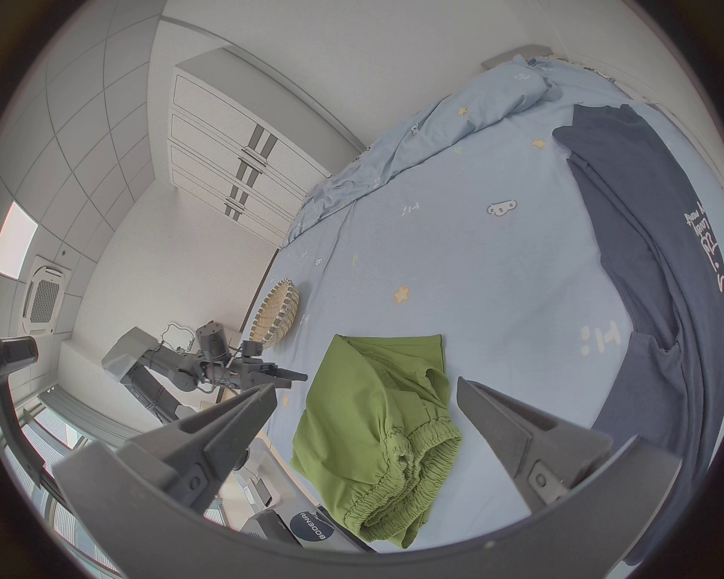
Measured in 3D, the distance from the point at (281, 228) to the point at (303, 461) is 89.6 in.
The point at (533, 299) and the point at (440, 347) sit about 5.5 in from each other.
The real-world distance between the point at (214, 187) and the point at (309, 439) is approximately 95.0 in.
The distance between the lens and the point at (303, 461) is 9.6 in.
The point at (214, 187) is at a depth of 64.1 in.
